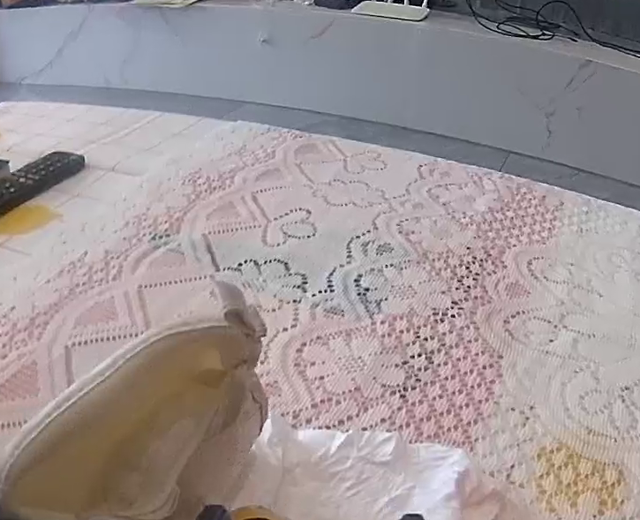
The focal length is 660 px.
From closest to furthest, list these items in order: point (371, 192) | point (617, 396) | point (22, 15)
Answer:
point (617, 396) < point (371, 192) < point (22, 15)

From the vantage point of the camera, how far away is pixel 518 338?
1.219 ft

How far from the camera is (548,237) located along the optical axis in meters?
0.476

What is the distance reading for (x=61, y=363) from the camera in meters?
0.343

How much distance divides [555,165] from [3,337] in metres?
1.551

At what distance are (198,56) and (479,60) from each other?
0.839 meters

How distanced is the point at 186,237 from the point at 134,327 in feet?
0.339

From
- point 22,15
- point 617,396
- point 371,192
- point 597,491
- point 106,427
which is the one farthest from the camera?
point 22,15

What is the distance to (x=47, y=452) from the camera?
0.511ft

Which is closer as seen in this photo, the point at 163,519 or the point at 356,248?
the point at 163,519

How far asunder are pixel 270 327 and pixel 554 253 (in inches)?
8.46

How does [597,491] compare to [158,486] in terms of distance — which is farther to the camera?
[597,491]

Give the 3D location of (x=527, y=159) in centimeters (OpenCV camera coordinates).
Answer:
(54.1, -27.7, 167.7)

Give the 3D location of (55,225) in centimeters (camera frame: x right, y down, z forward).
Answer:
(-20.3, -3.2, 48.2)

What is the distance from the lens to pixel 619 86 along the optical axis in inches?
58.89

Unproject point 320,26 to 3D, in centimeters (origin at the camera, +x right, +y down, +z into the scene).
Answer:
(0.2, -64.8, 174.5)

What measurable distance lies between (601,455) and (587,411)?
3.1 cm

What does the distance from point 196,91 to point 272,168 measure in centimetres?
154.7

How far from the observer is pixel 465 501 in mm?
257

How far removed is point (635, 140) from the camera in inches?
60.55

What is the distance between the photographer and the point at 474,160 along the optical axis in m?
1.651

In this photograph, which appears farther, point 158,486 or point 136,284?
point 136,284

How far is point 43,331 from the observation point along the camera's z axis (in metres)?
0.368
